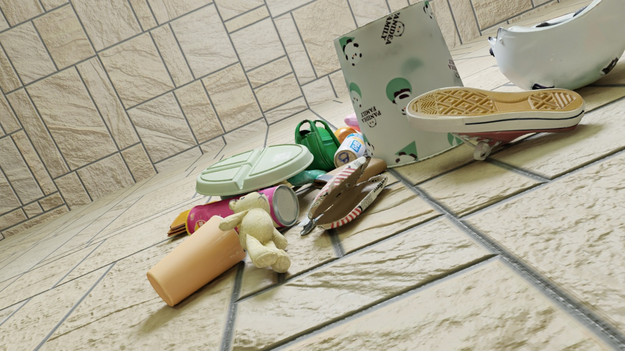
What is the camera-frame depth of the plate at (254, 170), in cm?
84.5
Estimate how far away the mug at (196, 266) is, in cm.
63.1
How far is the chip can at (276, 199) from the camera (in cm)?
77.8
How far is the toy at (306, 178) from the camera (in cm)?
89.2
